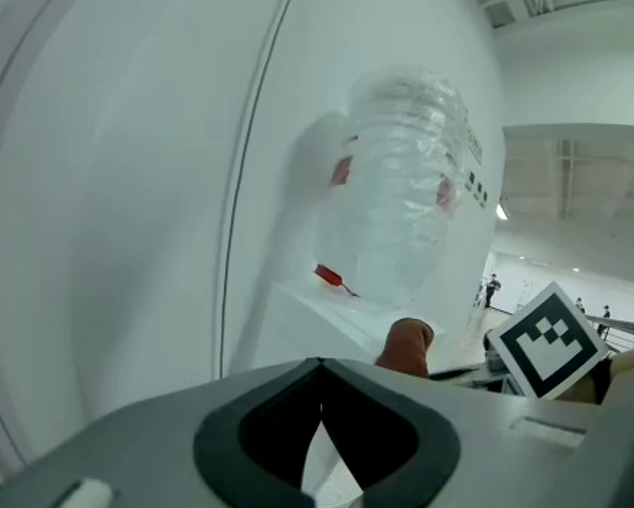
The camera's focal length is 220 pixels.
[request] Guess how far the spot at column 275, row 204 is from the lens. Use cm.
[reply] Approximately 44 cm
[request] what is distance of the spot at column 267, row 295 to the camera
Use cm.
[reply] Approximately 48 cm
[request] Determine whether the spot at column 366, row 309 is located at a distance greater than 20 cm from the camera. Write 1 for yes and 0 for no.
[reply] 1
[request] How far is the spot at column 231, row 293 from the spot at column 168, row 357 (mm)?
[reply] Approximately 195 mm
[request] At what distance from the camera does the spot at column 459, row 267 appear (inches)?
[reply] Approximately 40 in
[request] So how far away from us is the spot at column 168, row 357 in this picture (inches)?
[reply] Approximately 15 in
